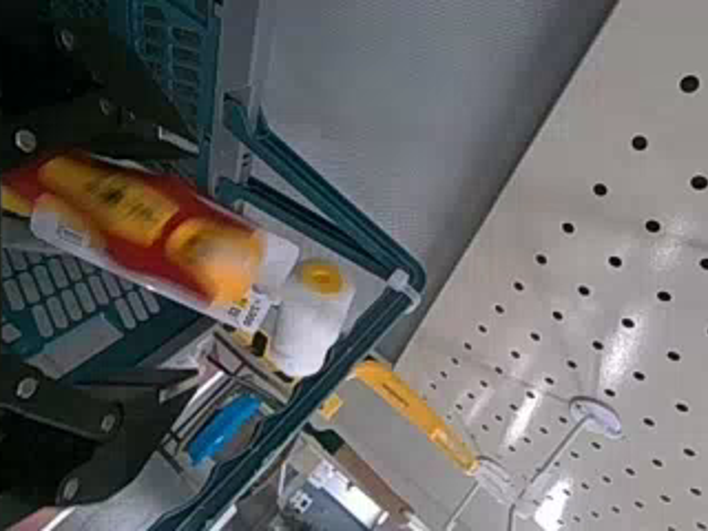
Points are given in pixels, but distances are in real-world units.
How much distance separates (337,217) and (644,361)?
0.190 m

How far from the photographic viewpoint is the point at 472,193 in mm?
305

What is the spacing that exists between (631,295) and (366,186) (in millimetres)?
205

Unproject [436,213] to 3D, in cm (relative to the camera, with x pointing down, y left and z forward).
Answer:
(-3.7, -5.9, 33.6)

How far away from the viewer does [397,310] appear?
0.203 metres

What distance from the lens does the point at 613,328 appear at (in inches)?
10.11

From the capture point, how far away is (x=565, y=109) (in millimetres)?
205

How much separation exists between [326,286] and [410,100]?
0.125m

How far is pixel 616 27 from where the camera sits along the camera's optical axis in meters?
0.174

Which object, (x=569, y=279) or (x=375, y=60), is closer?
(x=569, y=279)

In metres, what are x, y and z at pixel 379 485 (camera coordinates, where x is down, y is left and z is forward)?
(0.203, -0.024, 0.437)

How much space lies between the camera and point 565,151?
0.216 m

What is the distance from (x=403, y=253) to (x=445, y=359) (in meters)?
0.198

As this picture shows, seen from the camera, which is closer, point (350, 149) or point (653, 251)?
point (653, 251)

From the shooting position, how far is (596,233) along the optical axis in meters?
0.229

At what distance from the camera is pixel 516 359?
0.330m

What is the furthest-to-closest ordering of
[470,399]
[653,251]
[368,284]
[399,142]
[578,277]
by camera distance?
[368,284]
[470,399]
[399,142]
[578,277]
[653,251]

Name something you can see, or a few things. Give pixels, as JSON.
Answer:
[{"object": "pale label", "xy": [67, 231]}]
